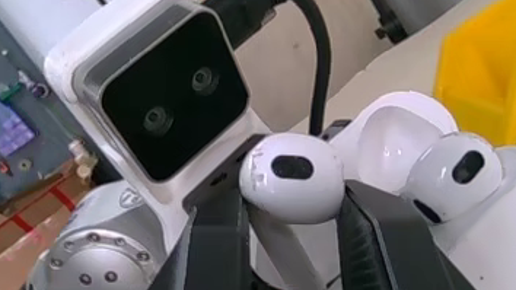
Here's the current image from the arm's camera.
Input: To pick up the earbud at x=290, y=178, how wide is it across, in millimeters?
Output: 18 mm.
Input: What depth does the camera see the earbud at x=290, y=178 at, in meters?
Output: 0.094 m.
